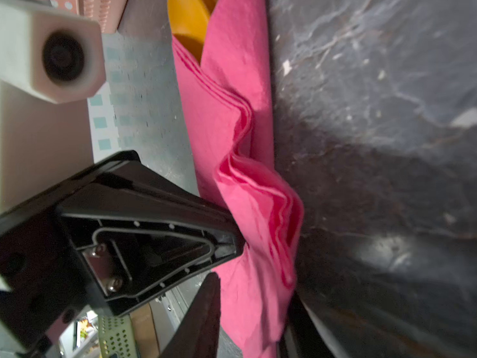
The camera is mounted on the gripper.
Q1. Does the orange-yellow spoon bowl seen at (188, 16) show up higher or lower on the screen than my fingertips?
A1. higher

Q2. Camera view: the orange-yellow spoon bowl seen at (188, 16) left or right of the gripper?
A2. left

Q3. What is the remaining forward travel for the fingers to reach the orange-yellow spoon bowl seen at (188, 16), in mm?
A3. 47 millimetres

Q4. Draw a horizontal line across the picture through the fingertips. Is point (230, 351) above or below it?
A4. below

